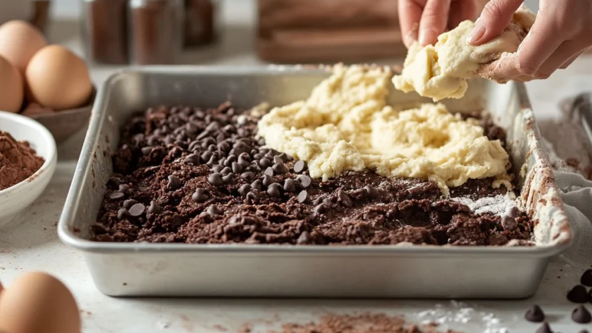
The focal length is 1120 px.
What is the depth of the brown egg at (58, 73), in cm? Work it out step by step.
Edges: (24, 77), (90, 77)
Physical span ~ 4.9 cm
Span in the image = 90 - 24 = 66 px
Depth = focal length * physical span / span in the image = 1120 * 4.9 / 66 = 83.2 cm
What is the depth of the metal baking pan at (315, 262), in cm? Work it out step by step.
Edges: (57, 221), (570, 227)
Physical span ~ 30.8 cm
Span in the image = sqrt((570 - 57)**2 + (227 - 221)**2) = 513 px
Depth = focal length * physical span / span in the image = 1120 * 30.8 / 513 = 67.2 cm
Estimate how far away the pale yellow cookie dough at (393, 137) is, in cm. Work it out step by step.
Edges: (258, 124), (509, 154)
Physical span ~ 18.4 cm
Span in the image = sqrt((509 - 258)**2 + (154 - 124)**2) = 253 px
Depth = focal length * physical span / span in the image = 1120 * 18.4 / 253 = 81.5 cm
